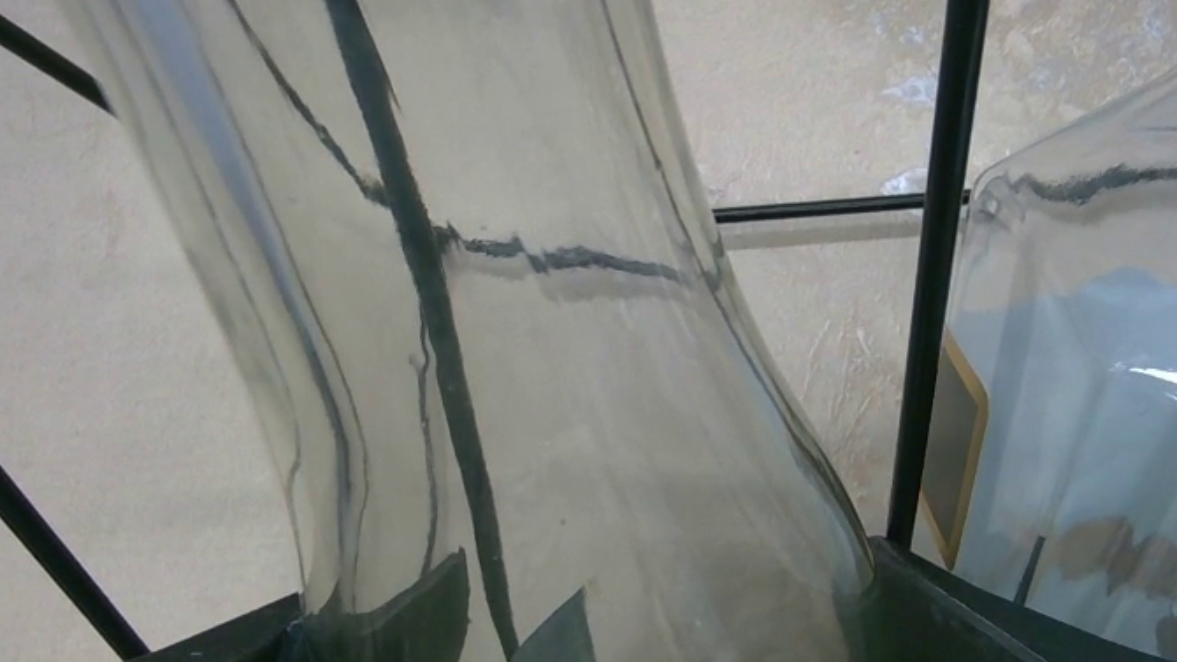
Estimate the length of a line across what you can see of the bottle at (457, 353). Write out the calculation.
Physical span: about 17.3 cm
Edge pixels: (265, 427), (723, 253)
Span in the image = sqrt((723 - 265)^2 + (427 - 253)^2) = 490 px
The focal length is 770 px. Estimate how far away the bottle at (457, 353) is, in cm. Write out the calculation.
Distance from the camera = focal length * physical span / span in the image = 770 * 17.3 / 490 = 27.2 cm
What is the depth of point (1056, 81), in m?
0.265
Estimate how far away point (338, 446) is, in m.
0.260
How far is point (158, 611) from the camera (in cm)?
26.2
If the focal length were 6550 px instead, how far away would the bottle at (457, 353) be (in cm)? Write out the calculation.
Distance from the camera = focal length * physical span / span in the image = 6550 * 17.3 / 490 = 231.3 cm
